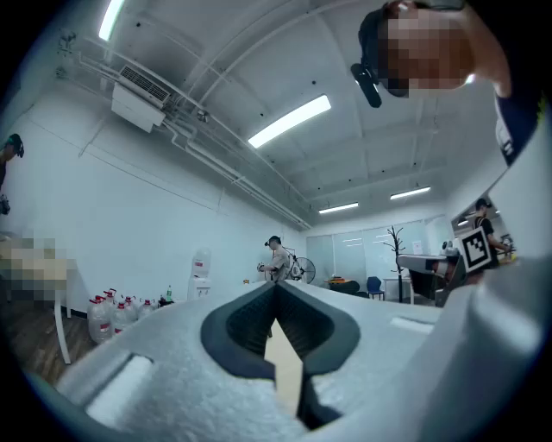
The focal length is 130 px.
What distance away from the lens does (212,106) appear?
179.3 centimetres

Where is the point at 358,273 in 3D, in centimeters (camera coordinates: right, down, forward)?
(281.9, 184.3, 380.4)

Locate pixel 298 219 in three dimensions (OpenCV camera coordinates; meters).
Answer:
(0.802, 0.023, 4.381)

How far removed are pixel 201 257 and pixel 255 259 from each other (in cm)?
150.2

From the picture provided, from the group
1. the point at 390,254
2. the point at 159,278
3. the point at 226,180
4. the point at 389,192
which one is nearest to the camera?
the point at 159,278

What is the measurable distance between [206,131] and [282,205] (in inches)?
96.91

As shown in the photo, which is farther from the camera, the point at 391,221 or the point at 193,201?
the point at 391,221

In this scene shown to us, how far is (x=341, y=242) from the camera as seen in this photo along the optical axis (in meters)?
4.456

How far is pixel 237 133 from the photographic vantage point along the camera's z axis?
237.9cm

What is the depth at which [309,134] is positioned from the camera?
2.529 metres

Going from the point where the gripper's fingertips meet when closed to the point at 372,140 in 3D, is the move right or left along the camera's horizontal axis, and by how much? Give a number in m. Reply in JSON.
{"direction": "right", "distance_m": 2.226}

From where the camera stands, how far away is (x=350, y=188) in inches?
149.28

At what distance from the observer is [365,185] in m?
3.535

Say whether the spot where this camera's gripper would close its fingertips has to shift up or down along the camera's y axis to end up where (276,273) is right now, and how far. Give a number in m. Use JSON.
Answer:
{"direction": "down", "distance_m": 0.821}

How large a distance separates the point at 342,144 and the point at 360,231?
307.4 cm

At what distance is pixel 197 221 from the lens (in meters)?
2.136

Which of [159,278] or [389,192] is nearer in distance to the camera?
[159,278]

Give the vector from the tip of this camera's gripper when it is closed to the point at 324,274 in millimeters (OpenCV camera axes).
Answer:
(1812, 1977, 4312)

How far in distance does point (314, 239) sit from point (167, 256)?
15.512 ft

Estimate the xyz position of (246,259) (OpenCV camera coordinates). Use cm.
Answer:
(-67.1, 93.6, 290.6)

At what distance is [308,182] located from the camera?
4.123 m

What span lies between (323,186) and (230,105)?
3.567m

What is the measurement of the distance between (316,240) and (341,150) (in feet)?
11.178

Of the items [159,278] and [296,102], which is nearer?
[159,278]

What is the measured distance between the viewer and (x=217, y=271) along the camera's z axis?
226.8 cm

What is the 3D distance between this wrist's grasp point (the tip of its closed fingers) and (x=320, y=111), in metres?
1.809

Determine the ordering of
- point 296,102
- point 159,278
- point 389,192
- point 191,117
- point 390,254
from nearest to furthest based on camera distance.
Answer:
point 159,278
point 191,117
point 296,102
point 390,254
point 389,192
